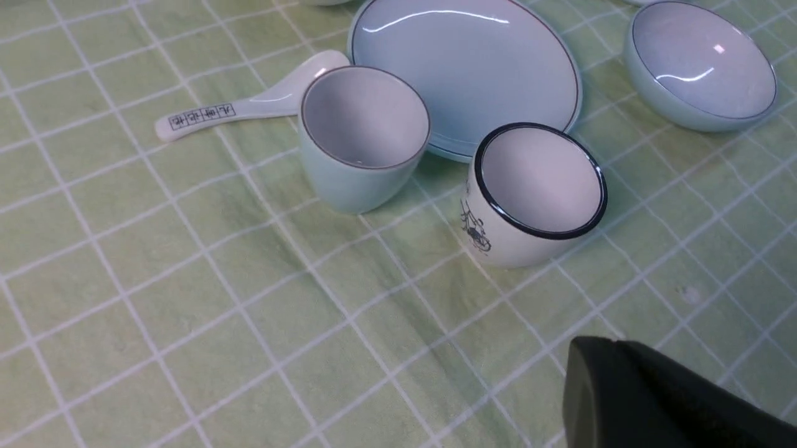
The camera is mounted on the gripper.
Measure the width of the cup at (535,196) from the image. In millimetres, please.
75mm
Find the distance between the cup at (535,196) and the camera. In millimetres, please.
344mm
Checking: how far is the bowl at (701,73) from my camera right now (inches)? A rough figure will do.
19in
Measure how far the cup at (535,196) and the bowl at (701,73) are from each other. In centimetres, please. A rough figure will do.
26cm
